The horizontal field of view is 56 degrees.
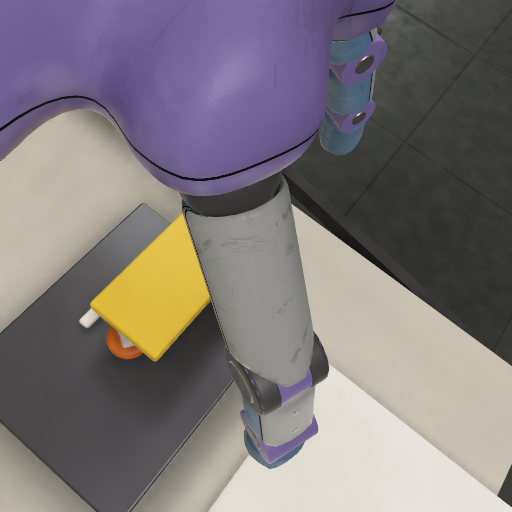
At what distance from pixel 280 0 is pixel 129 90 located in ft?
0.087

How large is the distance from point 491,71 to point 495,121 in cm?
21.7

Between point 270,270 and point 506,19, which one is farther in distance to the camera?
point 506,19

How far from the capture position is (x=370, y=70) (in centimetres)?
19.6

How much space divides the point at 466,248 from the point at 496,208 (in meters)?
0.180

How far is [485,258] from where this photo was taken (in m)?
1.319

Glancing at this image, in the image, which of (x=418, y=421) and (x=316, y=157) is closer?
(x=418, y=421)

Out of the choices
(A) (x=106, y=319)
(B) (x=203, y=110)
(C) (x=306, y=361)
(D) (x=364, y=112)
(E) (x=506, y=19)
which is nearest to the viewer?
(B) (x=203, y=110)

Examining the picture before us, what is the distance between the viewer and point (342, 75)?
0.188m

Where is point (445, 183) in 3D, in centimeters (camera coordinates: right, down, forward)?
(55.1, -21.1, 140.6)

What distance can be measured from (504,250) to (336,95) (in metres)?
1.305

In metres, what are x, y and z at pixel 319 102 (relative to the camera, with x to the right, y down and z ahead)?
(0.011, -0.026, 0.083)

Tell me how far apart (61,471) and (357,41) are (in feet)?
0.860

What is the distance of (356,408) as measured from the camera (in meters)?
0.332

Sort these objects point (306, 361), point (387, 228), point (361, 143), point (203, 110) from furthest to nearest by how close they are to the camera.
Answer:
point (361, 143) → point (387, 228) → point (306, 361) → point (203, 110)

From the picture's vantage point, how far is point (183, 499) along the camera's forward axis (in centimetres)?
29.8

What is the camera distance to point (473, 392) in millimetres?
352

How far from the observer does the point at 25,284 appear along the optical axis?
0.338m

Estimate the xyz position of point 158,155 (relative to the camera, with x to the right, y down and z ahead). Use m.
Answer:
(-0.016, -0.016, 0.079)

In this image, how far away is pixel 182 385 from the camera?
29.7 cm

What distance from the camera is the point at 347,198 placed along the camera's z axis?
133.6cm

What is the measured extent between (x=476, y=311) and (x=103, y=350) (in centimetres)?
116.2

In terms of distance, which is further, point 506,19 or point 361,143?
point 506,19
